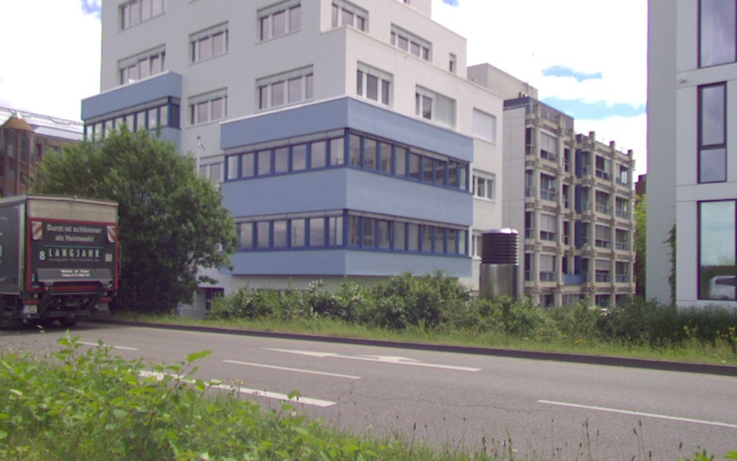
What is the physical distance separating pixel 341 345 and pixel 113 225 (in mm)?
7424

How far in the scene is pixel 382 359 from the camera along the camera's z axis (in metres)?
11.6

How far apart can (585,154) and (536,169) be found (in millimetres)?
13821

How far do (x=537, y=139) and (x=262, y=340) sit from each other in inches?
1911

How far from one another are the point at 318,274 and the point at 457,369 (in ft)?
70.8

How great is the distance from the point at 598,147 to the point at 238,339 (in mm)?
63233

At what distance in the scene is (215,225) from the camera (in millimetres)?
21301

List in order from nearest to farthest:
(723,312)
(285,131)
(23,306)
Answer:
(23,306) < (723,312) < (285,131)

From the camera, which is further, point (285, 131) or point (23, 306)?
point (285, 131)

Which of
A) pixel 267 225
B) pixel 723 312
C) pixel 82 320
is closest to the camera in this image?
pixel 82 320

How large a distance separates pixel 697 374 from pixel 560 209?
178 feet

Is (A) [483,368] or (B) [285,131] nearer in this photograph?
(A) [483,368]

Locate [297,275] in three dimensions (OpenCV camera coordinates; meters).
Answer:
(-3.41, 2.08, 32.45)

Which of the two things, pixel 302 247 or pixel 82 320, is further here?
pixel 302 247

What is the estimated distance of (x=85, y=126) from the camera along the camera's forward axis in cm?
4595

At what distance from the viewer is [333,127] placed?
31.5 metres

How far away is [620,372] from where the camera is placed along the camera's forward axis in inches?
393

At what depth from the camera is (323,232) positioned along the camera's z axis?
35.1m

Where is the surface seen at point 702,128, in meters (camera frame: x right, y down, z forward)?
(10.24, -3.02, 21.44)

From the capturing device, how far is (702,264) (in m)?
21.4

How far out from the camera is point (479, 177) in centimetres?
4287

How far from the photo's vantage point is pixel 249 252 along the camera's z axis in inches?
1374

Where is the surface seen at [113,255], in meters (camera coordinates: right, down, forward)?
(-6.66, 0.64, 17.40)
